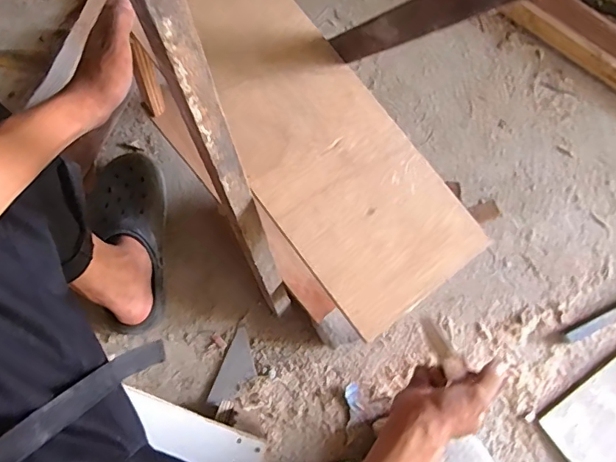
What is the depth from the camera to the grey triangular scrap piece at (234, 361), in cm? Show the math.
Opposite edges: (245, 327), (212, 406)
Physical size across the view: about 13.1 cm
Size in pixels = sqrt((245 - 212)^2 + (406 - 327)^2) = 86 px
Focal length: about 490 px
Depth = focal length * physical size / size in pixels = 490 * 13.1 / 86 = 74.6 cm
